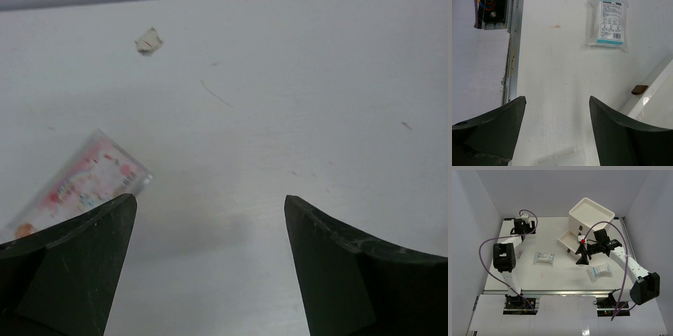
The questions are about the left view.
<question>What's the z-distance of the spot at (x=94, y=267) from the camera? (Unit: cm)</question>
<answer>It's about 10.4 centimetres away.</answer>
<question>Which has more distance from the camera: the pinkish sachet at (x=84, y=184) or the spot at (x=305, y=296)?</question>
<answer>Probably the pinkish sachet at (x=84, y=184).</answer>
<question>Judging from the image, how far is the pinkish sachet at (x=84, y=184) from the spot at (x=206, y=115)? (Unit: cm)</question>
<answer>~12.5 centimetres</answer>
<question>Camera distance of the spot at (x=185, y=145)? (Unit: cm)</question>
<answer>I'd say 25.2 centimetres.</answer>
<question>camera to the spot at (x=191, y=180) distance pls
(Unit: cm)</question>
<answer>Somewhere near 24.5 centimetres.</answer>
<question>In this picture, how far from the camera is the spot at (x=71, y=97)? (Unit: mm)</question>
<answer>Maybe 257 millimetres.</answer>
